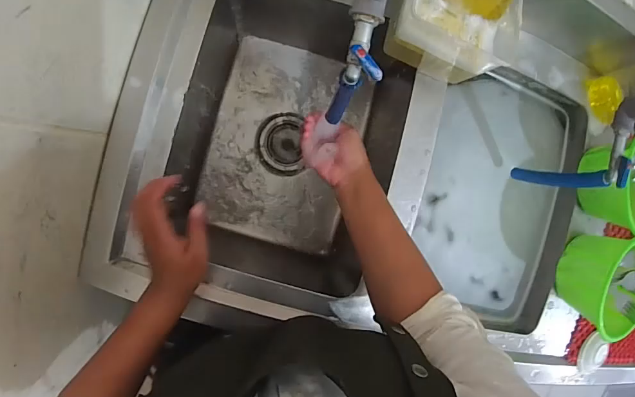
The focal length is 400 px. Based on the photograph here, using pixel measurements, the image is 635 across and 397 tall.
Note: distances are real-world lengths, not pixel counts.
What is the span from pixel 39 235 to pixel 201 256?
0.622 ft

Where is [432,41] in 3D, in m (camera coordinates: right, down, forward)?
(0.147, -0.186, 0.441)

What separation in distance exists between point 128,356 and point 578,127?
80.5cm

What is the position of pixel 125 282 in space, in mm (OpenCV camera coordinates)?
(-275, 128, 519)

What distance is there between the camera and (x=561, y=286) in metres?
0.586

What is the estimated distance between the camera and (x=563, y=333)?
62.2cm

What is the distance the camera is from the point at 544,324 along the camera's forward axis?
610mm

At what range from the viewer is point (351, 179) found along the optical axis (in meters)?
0.514

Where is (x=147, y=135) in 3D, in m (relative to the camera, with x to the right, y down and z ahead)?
(-0.228, -0.085, 0.494)

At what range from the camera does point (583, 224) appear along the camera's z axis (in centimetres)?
60.1

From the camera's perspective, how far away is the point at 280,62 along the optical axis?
0.776 metres

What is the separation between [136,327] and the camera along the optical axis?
0.378 metres

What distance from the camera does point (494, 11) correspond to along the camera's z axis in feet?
1.399

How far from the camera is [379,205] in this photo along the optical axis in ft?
1.628

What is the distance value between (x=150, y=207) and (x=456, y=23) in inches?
16.66
